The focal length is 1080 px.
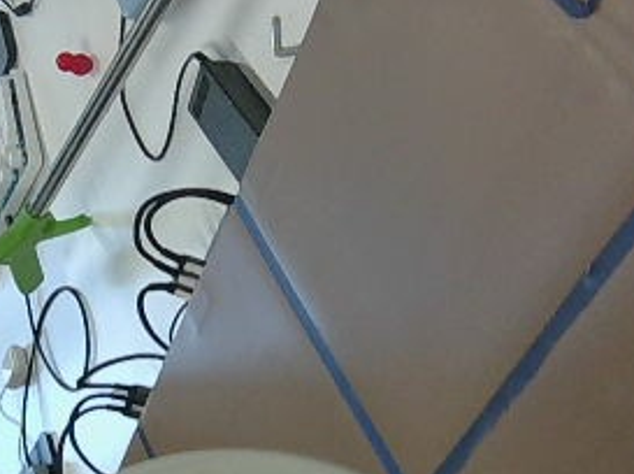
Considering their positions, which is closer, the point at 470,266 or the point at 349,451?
the point at 470,266

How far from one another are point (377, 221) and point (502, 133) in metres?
0.100

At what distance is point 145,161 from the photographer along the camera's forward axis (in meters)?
0.972

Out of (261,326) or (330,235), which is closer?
(330,235)

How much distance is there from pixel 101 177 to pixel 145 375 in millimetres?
235

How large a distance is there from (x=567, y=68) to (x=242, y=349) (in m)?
0.309

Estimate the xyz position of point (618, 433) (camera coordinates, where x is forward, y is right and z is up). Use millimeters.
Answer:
(465, 123, -81)

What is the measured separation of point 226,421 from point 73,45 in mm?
516

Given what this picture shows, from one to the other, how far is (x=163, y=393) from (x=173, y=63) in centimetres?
28.7

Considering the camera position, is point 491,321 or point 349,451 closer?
point 491,321

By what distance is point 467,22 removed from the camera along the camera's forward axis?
20.65 inches

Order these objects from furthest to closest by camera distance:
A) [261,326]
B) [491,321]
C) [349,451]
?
[261,326], [349,451], [491,321]

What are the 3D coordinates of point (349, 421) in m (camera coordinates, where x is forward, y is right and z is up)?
(0.615, 0.018, -0.104)

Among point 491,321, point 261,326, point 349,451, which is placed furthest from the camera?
point 261,326

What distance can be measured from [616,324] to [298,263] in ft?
0.748

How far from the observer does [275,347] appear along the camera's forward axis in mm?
675

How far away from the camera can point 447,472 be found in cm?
55.2

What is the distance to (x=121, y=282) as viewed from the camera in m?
1.023

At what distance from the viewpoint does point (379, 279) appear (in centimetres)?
58.8

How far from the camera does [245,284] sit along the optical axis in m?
0.699

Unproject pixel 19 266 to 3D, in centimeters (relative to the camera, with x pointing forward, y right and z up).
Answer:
(105.3, -29.6, -2.9)

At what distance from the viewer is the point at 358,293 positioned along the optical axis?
604 millimetres

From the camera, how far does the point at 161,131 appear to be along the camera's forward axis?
941 millimetres
